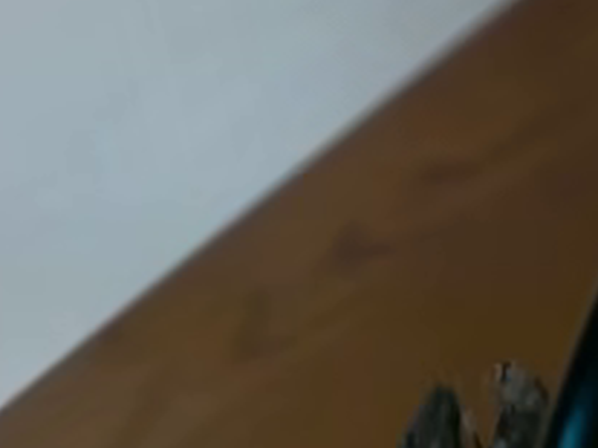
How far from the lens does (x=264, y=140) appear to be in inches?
26.06

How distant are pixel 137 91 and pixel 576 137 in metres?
0.278

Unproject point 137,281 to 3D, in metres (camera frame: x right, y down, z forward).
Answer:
(-0.113, 0.040, 0.717)

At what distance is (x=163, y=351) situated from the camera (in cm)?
70.0

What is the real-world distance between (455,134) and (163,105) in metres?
0.195

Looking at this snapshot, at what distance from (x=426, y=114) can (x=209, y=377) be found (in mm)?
234

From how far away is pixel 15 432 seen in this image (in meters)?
0.742

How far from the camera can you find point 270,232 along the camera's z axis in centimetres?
69.1

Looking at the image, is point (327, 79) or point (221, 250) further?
point (221, 250)

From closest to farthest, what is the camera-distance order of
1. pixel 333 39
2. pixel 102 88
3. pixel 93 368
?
pixel 102 88 < pixel 333 39 < pixel 93 368

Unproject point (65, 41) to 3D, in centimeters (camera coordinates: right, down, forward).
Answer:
(-12.8, -10.3, 54.6)

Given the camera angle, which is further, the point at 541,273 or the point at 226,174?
the point at 226,174

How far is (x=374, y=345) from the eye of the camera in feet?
2.010

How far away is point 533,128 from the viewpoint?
0.611 metres

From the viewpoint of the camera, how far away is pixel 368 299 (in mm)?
629

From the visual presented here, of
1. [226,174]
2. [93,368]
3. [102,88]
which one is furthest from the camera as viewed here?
[93,368]

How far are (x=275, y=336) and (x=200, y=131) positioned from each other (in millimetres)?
147

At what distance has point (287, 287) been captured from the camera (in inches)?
26.20

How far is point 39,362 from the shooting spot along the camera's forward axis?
741 mm

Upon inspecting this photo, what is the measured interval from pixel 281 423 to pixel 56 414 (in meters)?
0.191

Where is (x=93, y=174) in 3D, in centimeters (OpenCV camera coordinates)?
(-12.7, -3.3, 62.6)

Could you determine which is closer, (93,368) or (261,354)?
(261,354)

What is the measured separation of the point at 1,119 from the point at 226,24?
0.139 metres
